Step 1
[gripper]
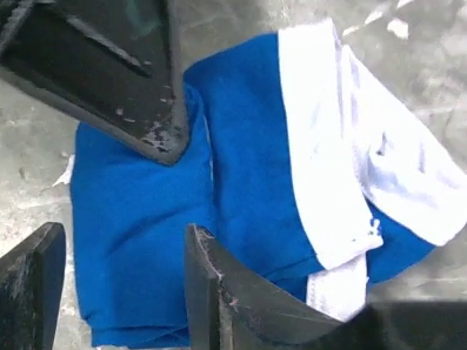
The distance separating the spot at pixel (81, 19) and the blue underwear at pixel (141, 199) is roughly 2.5 inches.
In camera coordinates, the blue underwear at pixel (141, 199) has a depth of 6.8 inches.
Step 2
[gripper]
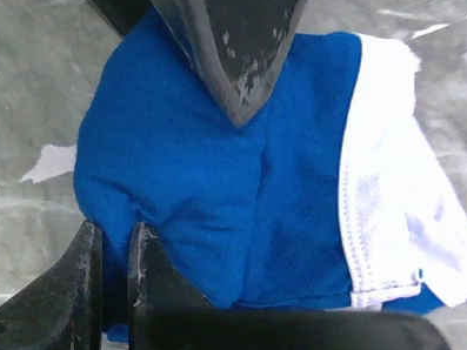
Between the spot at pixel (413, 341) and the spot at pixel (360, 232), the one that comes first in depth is the spot at pixel (413, 341).
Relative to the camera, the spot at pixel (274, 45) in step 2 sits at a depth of 4.9 inches.
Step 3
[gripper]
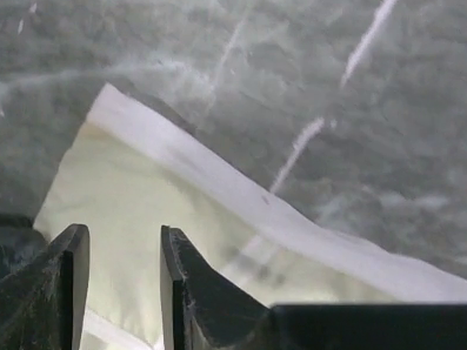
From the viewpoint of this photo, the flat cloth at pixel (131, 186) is 7.3 inches away.
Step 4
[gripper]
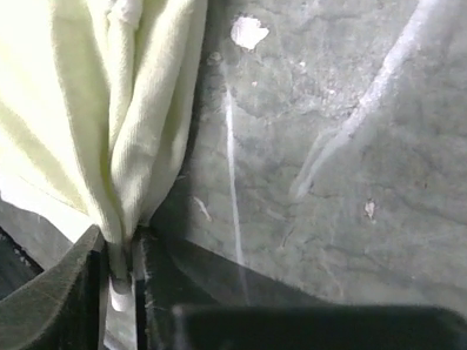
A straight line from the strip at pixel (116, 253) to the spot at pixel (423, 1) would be 3.7 inches long.
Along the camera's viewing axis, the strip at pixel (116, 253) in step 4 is 5.3 inches out.
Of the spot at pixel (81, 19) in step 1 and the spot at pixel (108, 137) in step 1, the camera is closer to the spot at pixel (81, 19) in step 1.
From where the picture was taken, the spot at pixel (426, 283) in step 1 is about 7.9 inches away.
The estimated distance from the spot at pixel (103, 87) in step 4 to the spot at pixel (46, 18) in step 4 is 0.8 inches.
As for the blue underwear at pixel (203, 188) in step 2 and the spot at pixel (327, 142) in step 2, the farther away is the spot at pixel (327, 142) in step 2.
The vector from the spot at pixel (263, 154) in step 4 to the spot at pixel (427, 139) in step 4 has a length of 1.3 inches.
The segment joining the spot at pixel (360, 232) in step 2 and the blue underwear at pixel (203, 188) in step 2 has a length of 1.9 inches.
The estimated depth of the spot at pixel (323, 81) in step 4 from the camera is 3.5 inches.
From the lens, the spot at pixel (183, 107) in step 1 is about 6.8 inches away.
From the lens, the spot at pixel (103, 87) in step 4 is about 4.4 inches away.
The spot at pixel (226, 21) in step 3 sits 6.5 inches from the camera.
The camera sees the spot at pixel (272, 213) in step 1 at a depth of 6.8 inches.
